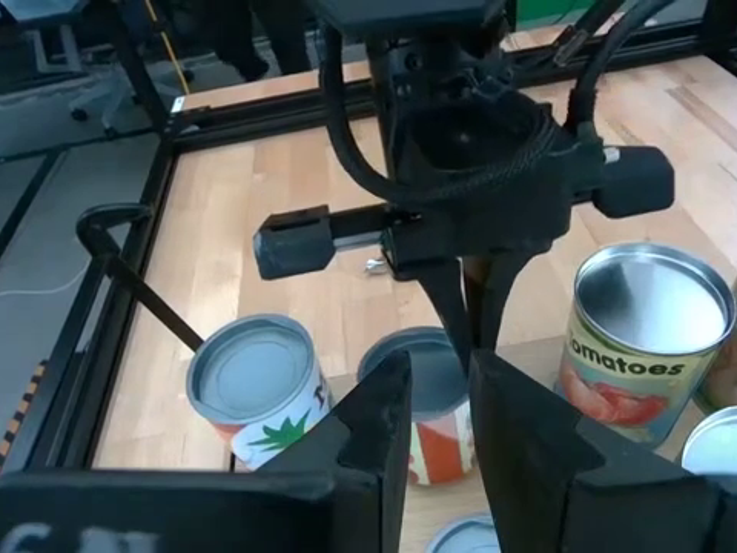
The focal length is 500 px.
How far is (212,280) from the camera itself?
49.3 centimetres

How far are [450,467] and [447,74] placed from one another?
21.2 centimetres

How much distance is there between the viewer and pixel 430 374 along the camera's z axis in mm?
270

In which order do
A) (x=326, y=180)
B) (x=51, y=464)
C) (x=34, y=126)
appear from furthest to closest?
(x=34, y=126) → (x=326, y=180) → (x=51, y=464)

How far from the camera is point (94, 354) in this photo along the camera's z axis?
1.409 feet

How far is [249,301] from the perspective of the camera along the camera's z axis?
46.3cm

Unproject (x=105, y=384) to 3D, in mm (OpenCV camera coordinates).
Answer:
(-216, 89, 414)

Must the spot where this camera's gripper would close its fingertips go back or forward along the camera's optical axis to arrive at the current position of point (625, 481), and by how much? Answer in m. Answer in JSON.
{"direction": "back", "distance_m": 0.055}

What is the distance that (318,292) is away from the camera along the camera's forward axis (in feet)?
1.512

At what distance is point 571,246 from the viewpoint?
43.8cm

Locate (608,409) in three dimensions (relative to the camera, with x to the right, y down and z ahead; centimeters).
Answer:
(12.1, 6.7, 24.4)

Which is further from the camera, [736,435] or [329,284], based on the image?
[329,284]

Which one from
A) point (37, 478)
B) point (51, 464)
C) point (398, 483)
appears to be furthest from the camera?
point (51, 464)

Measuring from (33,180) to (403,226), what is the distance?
10.086ft

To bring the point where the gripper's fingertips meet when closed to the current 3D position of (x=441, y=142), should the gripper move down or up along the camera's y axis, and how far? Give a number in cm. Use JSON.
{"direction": "up", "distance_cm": 7.1}

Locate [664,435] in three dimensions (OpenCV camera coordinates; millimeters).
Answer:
(161, 86, 260)

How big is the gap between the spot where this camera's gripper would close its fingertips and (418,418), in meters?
0.148

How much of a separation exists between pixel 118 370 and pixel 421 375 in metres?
0.295

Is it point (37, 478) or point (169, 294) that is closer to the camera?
point (37, 478)

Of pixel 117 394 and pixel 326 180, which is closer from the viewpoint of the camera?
pixel 117 394

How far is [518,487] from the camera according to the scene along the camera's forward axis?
74mm

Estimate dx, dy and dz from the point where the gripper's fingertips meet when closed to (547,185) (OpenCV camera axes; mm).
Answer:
(52, -55, 76)

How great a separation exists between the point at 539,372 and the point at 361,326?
5.98 inches

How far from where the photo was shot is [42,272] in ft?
6.864

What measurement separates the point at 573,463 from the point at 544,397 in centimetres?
2.1

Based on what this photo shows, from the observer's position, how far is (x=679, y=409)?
0.239 metres

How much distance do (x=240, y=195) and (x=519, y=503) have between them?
0.565 meters
